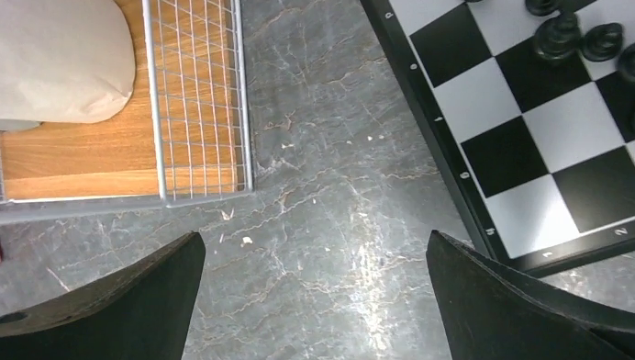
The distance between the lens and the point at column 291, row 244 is 10.7 inches.
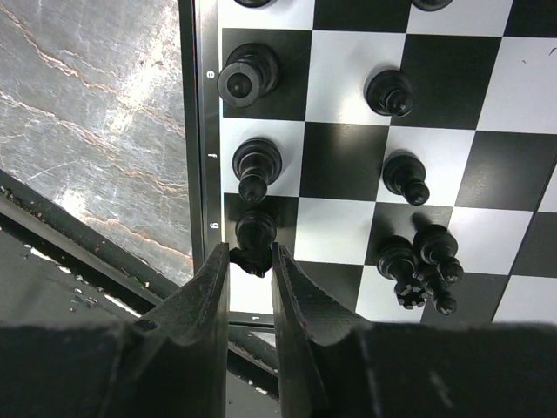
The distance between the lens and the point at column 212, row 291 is 3.8 inches.
